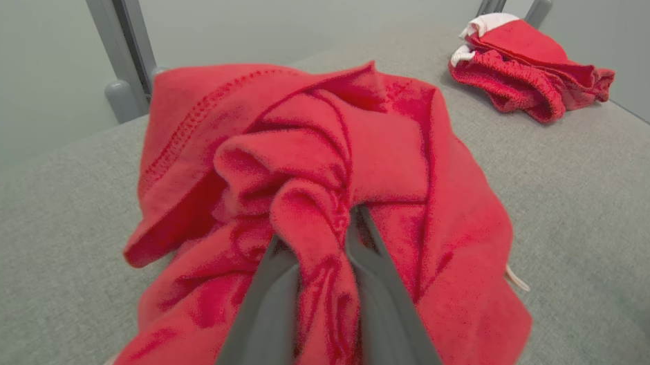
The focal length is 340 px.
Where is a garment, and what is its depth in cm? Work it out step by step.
Position in the image: (512, 62)
Edge pixels: (461, 37), (583, 106)
Apparent size = √((583 − 461)² + (106 − 37)²) = 140 px
Real size ≈ 15.0 cm
Distance = focal length × real size ÷ apparent size = 340 × 15.0 ÷ 140 = 36.4 cm
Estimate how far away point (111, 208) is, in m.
0.219
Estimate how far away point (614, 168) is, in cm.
31.1
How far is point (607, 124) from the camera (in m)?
0.355
